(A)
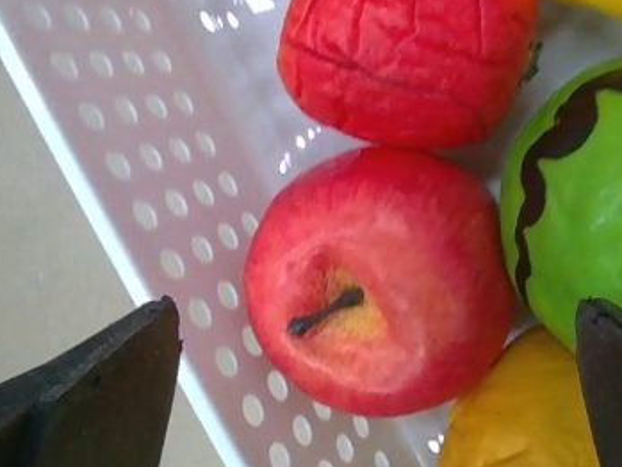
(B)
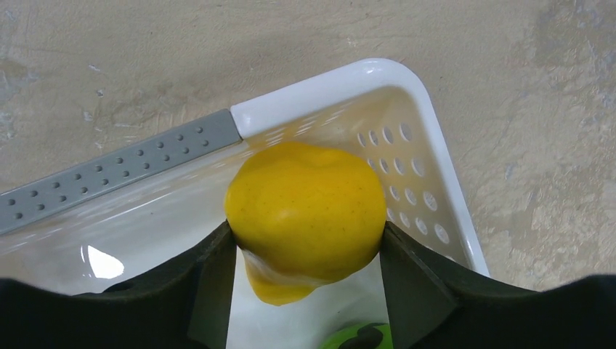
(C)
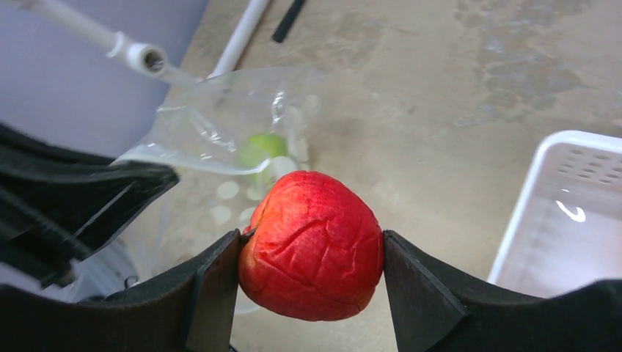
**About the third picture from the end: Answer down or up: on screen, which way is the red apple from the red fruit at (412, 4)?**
Down.

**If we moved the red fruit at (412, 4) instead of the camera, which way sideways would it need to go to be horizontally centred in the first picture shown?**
Left.

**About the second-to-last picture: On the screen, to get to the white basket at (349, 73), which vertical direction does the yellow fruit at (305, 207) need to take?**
Up.

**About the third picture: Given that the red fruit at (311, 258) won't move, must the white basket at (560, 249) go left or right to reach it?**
Left.

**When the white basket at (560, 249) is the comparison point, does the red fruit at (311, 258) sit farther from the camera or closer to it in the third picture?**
Closer.

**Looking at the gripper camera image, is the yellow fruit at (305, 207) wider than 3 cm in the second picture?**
Yep.

